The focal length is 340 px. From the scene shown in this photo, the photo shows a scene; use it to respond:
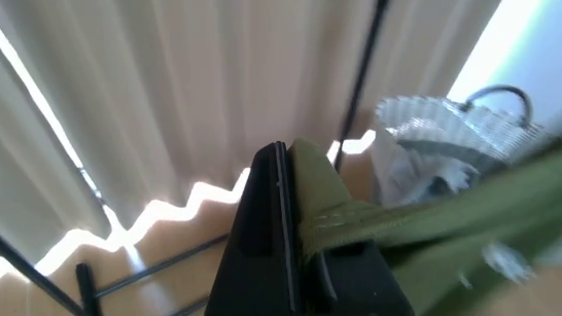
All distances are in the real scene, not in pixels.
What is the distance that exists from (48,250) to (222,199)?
560 mm

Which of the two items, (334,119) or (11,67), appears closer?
(11,67)

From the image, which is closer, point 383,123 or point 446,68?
point 383,123

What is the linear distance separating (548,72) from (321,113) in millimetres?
748

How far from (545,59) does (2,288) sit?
5.950 ft

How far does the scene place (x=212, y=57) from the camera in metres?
0.769

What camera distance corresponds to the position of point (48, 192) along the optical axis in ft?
2.841

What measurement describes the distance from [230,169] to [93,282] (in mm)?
529

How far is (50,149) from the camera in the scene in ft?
2.435

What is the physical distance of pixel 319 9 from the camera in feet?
2.705

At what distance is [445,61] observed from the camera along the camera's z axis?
1.240 m

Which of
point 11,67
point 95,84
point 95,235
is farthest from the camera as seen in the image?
point 95,235

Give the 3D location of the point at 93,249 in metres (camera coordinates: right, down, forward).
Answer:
(-0.593, 0.288, 1.010)

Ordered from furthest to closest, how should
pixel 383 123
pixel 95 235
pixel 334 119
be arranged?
pixel 334 119 → pixel 95 235 → pixel 383 123

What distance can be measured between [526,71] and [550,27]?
0.146 metres

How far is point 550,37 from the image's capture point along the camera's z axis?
43.28 inches

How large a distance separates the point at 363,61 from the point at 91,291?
0.939 m

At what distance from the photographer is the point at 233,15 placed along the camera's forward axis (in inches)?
29.21

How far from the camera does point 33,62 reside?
607 millimetres

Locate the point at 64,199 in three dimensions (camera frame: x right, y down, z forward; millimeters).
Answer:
(-599, 113, 884)

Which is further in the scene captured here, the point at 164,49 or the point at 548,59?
the point at 548,59

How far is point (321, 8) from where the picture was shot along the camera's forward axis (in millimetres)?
825

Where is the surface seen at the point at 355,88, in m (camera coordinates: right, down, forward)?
(0.159, -0.152, 0.739)
